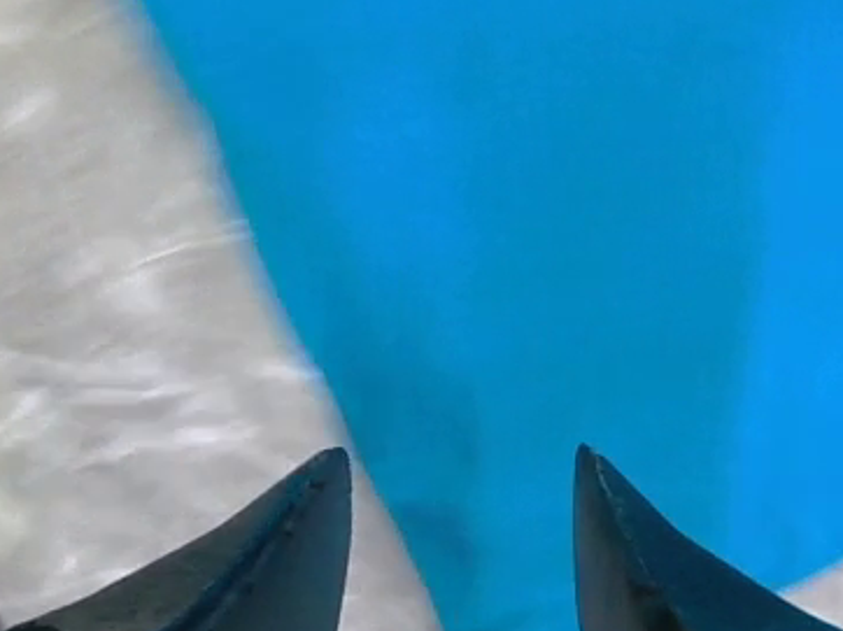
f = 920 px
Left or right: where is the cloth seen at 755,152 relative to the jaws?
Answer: Right
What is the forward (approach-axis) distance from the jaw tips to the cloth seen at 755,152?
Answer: About 7.9 cm
